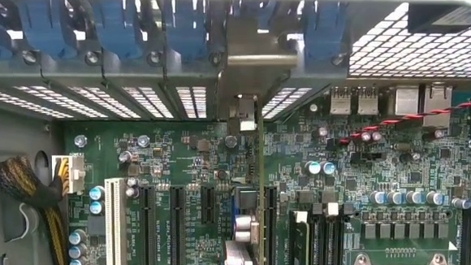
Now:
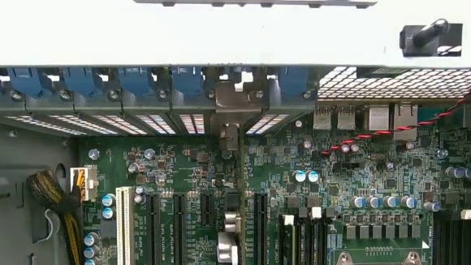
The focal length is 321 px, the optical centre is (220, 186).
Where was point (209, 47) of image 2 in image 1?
out of view
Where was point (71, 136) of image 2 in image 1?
[53, 120]
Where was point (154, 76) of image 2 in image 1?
[144, 33]
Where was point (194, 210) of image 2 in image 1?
[194, 205]
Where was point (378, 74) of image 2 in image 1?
[438, 27]
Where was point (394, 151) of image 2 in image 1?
[419, 141]
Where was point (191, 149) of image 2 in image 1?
[191, 137]
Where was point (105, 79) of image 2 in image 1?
[82, 37]
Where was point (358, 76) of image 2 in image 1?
[407, 34]
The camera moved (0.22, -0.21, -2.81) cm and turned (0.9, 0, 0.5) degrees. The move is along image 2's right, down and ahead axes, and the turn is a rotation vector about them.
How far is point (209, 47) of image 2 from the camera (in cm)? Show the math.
Match in image 1: out of view, so can't triangulate
Depth by eye ≈ 9.3 cm
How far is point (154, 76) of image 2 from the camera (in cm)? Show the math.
Match in image 1: (144, 33)
Lens distortion: small
Corrected for the turn = (144, 33) rotated by (-0.9, 0, -0.5) degrees = (143, 40)
Disparity in y = 40 − 76 = -36 px
Pixels from centre = 40 − 186 = -146 px
Depth = (focal length × move down − pixels from centre × move ahead) / disparity = (321 × (-0.21) − (-146) × (-2.81)) / (-36) = (-67.41 − 410.26) / (-36) = -477.67 / (-36) = 13.3 cm
